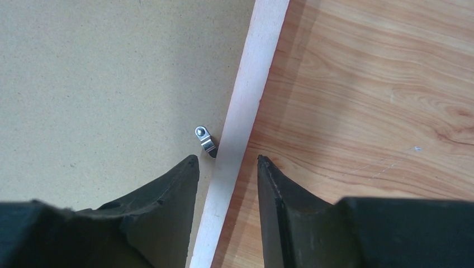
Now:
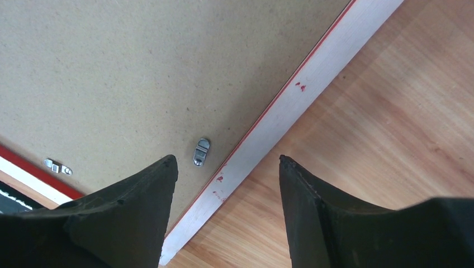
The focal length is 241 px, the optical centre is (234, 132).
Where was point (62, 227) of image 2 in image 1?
on the gripper
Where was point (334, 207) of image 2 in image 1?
on the gripper
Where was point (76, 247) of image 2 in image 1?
on the gripper
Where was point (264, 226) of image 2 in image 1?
out of view
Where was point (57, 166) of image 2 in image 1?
out of view
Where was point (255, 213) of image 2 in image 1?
out of view
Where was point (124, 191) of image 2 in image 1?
on the gripper
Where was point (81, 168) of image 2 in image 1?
out of view
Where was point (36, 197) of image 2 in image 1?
out of view
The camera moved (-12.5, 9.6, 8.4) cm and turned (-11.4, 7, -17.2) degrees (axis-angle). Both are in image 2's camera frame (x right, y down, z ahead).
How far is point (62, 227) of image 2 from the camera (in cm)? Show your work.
Match in image 1: it moves with the camera, so can't triangulate
Estimated depth ≈ 5.3 cm
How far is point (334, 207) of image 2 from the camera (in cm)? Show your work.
Match in image 1: it moves with the camera, so can't triangulate
Estimated depth ≈ 6.9 cm
